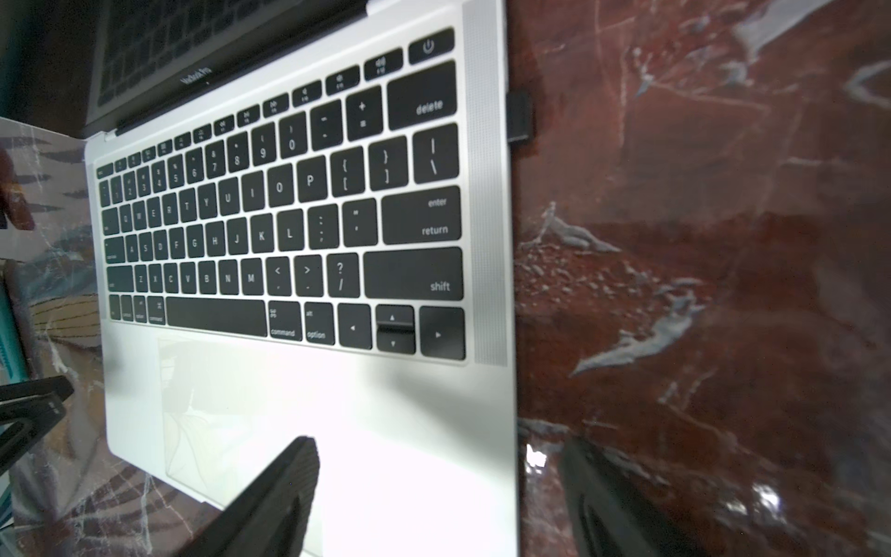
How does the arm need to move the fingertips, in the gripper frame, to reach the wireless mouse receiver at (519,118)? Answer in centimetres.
From the current fingertip position, the wireless mouse receiver at (519,118) is reached by moving 2.3 centimetres right, 8.5 centimetres up and 4.1 centimetres forward.
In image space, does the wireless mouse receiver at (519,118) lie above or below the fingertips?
In the image, the wireless mouse receiver at (519,118) is above the fingertips.
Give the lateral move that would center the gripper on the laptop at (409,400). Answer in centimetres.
Measured left/right from the fingertips, the laptop at (409,400) sits 1.1 centimetres left.
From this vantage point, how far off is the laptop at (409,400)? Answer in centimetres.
The laptop at (409,400) appears at a camera distance of 11.4 centimetres.
